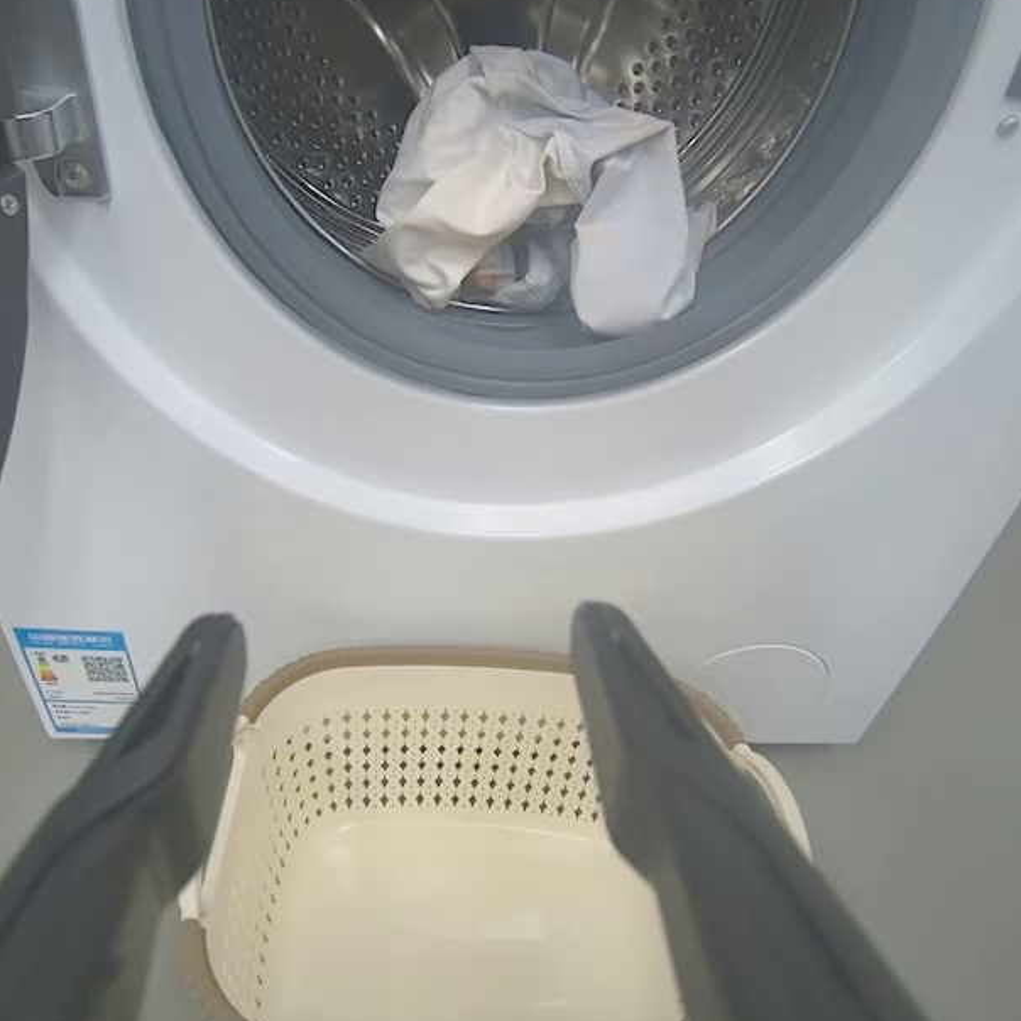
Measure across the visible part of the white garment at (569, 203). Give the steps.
True size ≈ 15.2 cm
Edge pixels: (398, 155), (704, 242)
Apparent size = √((704 - 398)² + (242 - 155)²) = 318 px
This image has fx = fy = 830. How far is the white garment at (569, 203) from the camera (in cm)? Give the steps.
Depth = focal length × true size / apparent size = 830 × 15.2 / 318 = 39.7 cm
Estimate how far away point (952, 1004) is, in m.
0.443
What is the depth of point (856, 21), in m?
0.328
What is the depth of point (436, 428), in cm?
41.0
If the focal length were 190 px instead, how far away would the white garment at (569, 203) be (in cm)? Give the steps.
Depth = focal length × true size / apparent size = 190 × 15.2 / 318 = 9.1 cm
